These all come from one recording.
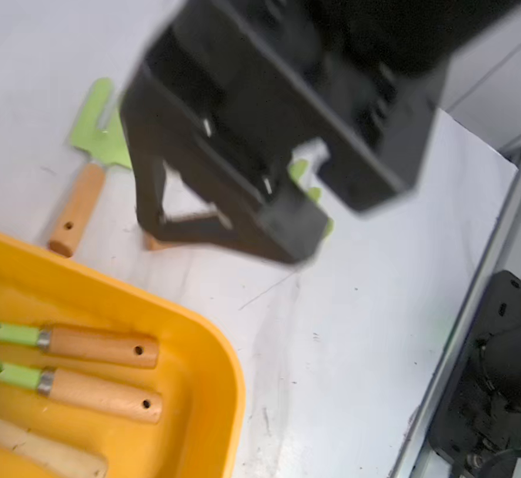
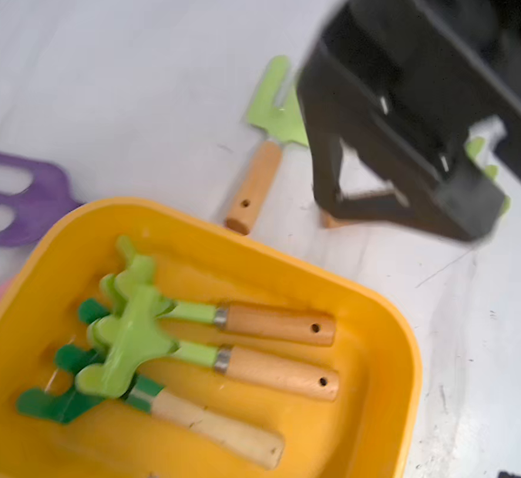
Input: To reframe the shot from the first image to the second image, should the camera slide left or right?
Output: left
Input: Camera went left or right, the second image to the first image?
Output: right
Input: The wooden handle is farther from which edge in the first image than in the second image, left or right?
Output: right
